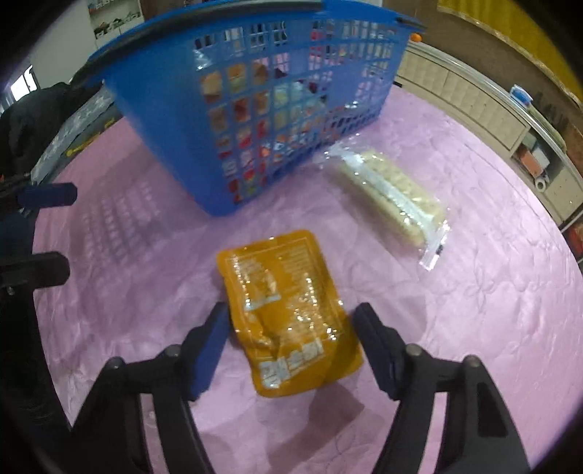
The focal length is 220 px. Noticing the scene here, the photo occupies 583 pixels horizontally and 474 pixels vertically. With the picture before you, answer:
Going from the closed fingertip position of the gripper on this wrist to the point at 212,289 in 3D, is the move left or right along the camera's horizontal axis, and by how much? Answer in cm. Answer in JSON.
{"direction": "left", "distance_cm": 5.0}

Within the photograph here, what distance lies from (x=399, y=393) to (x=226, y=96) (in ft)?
0.445

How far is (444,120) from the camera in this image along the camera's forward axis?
0.700 ft

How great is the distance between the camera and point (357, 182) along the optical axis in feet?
0.482

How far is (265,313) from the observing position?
110mm

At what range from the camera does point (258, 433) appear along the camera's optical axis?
0.306ft

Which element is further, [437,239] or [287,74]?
[437,239]

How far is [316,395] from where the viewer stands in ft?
0.336

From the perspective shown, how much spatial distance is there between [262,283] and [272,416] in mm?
77

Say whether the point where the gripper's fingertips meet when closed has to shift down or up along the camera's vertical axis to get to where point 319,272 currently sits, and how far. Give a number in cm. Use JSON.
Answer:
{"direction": "up", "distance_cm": 2.3}

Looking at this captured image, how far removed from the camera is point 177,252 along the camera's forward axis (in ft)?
0.465

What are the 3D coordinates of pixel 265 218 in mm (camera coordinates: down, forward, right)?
(-20, 152, -19)

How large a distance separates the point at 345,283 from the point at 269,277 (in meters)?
0.045

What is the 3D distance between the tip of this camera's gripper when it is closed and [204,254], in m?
0.069

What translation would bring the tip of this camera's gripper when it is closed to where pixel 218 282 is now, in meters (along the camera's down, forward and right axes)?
(-0.015, 0.003, -0.047)

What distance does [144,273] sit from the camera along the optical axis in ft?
0.446

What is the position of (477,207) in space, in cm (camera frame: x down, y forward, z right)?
(-3.7, 15.3, 17.1)

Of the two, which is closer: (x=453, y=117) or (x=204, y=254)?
(x=204, y=254)

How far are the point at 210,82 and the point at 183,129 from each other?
0.025m

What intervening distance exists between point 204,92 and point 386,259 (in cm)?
13.5

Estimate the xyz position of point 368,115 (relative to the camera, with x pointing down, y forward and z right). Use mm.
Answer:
(-132, 186, 76)

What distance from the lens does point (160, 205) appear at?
0.528ft

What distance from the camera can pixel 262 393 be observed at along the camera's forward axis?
100 mm

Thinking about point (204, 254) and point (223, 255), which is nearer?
point (223, 255)

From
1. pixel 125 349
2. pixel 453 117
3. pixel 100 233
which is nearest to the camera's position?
pixel 125 349

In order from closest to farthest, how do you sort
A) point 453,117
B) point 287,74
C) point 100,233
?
point 287,74 → point 100,233 → point 453,117
